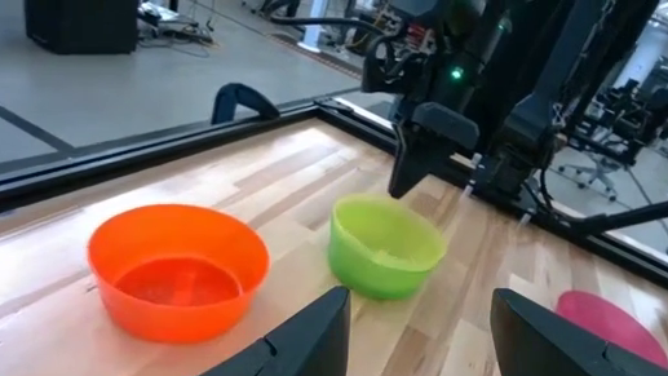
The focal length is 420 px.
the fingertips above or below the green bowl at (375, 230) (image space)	Below.
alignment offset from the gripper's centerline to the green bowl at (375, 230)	2.9 cm to the left; 10.3 cm down.
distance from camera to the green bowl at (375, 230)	48.3 cm.
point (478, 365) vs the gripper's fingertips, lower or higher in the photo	Lower.
